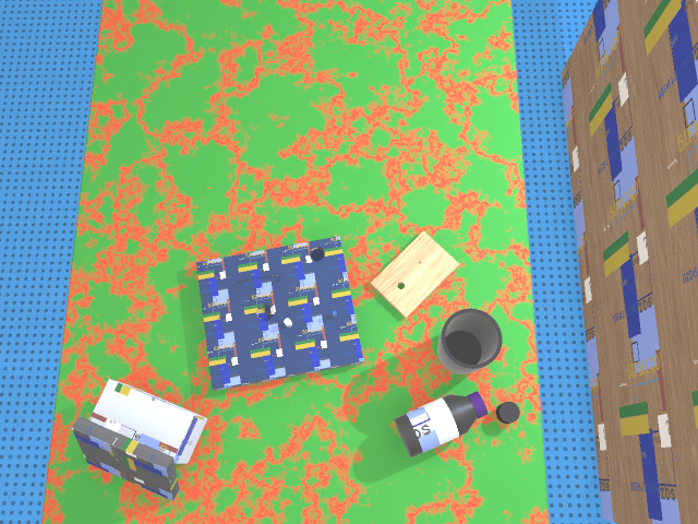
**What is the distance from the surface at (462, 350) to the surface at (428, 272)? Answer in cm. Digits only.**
11.0

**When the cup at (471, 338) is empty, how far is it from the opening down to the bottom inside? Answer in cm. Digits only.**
9.1

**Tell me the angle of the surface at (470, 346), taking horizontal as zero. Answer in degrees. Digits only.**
0

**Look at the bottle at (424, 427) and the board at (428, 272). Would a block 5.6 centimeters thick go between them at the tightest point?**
Yes.

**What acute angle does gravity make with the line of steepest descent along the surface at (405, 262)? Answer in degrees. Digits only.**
90

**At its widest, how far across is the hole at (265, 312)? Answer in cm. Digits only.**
2.3

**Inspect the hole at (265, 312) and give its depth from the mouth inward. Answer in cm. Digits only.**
0.8

